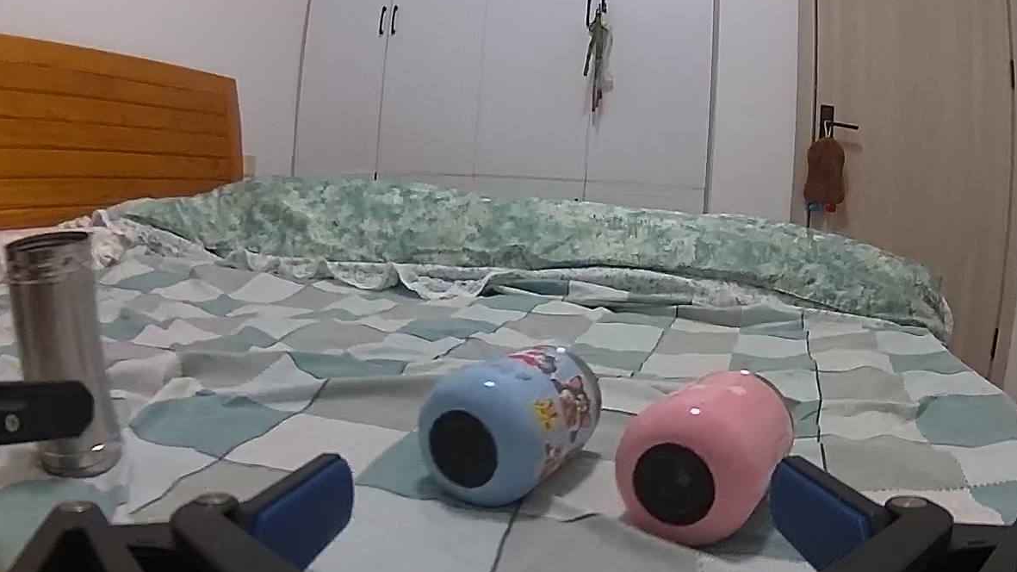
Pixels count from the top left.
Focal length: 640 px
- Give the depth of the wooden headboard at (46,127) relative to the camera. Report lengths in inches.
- The wooden headboard at (46,127) sits about 49.5 inches away.
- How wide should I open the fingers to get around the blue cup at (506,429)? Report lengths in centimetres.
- Maybe 8.2 centimetres.
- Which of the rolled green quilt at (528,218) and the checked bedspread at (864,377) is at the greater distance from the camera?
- The rolled green quilt is further away.
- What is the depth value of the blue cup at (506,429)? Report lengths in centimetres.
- Looks like 34.5 centimetres.
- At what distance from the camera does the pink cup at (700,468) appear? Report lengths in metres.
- Looks like 0.311 metres.
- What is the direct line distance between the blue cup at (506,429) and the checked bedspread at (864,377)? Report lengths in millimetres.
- Straight line: 448 millimetres.
